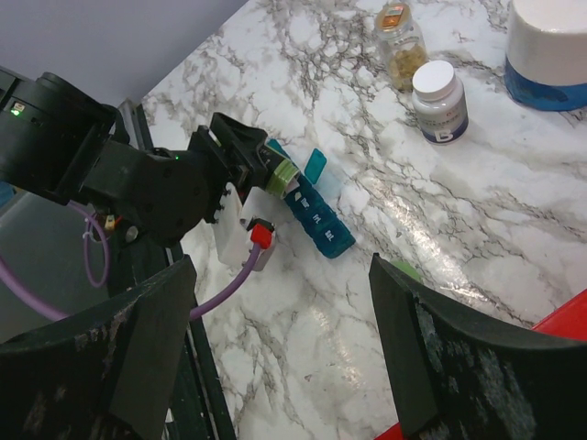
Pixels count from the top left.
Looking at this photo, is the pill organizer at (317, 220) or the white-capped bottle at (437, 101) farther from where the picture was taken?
The pill organizer is deeper.
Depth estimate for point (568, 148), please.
I'd say 34.5 cm.
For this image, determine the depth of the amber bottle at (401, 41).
Approximately 39.8 cm.
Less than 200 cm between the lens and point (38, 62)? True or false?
true
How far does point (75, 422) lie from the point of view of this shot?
Somewhere near 6.9 cm.
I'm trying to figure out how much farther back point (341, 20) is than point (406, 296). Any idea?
Just about 46.8 cm.
